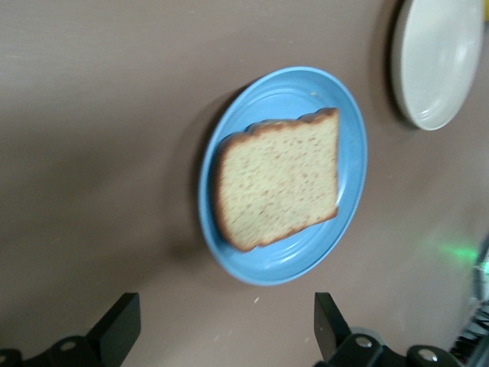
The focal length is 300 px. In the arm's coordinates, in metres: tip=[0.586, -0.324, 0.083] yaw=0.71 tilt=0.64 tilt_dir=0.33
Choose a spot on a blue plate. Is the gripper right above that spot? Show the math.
Blue plate: pixel (294, 92)
Where the gripper would land: (167, 236)
Offset right in the picture: about 0.126 m
Offset up in the picture: about 0.108 m
Picture right, in the arm's axes = (cos(yaw), sin(yaw)) = (cos(0.71), sin(0.71)) = (0.758, 0.652)
Picture up, in the arm's axes = (-sin(yaw), cos(yaw)) = (-0.652, 0.758)
Move = offset right * picture right + offset up * picture up = 0.126 * (0.758, 0.652) + 0.108 * (-0.652, 0.758) = (0.025, 0.164) m
Target = tip + move = (0.586, -0.324) + (0.025, 0.164) = (0.611, -0.160) m
Length of the move = sqrt(0.025^2 + 0.164^2) = 0.166 m
Lined up (within 0.02 m)? 0.166 >= 0.02, so no
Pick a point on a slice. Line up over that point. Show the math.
Slice: pixel (276, 185)
Where the gripper would land: (167, 236)
Offset right in the picture: about 0.095 m
Offset up in the picture: about 0.029 m
Picture right, in the arm's axes = (cos(yaw), sin(yaw)) = (cos(0.71), sin(0.71)) = (0.758, 0.652)
Picture up, in the arm's axes = (-sin(yaw), cos(yaw)) = (-0.652, 0.758)
Move = offset right * picture right + offset up * picture up = 0.095 * (0.758, 0.652) + 0.029 * (-0.652, 0.758) = (0.053, 0.084) m
Target = tip + move = (0.586, -0.324) + (0.053, 0.084) = (0.639, -0.240) m
Length of the move = sqrt(0.053^2 + 0.084^2) = 0.099 m
Lined up before moving (within 0.02 m)? 0.099 >= 0.02, so no
